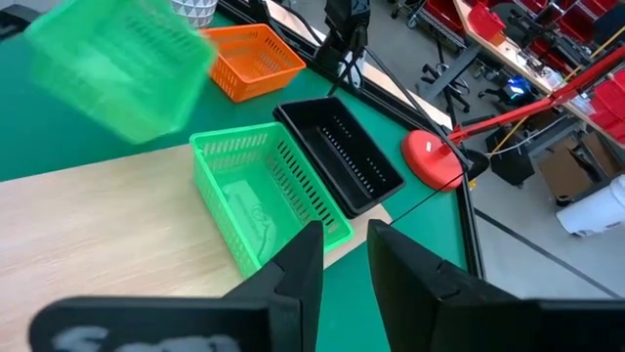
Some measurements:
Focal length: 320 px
With respect to the gripper tips, the lateral displacement of the black basket near x=361, y=177 is 5.3 cm right.
Projected onto the approach axis, the distance from the fingertips to the black basket near x=361, y=177 comes to 30.7 cm.
